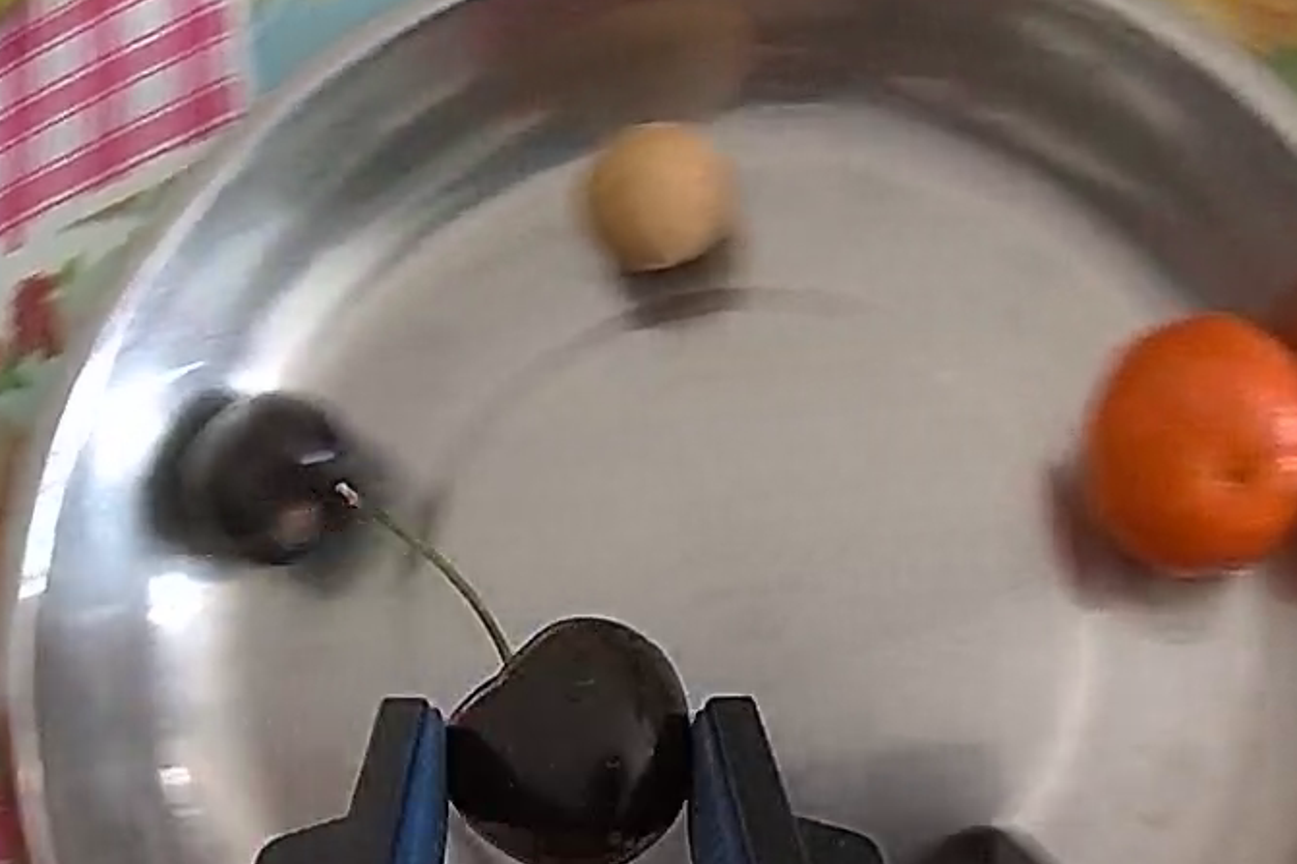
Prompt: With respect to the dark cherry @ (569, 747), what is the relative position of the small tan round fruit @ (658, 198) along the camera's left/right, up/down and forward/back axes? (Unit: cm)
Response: right: 1.5; up: 6.9; forward: 7.2

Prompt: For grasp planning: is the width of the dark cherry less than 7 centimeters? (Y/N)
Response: Y

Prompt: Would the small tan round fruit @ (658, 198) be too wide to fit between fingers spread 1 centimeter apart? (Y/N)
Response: Y

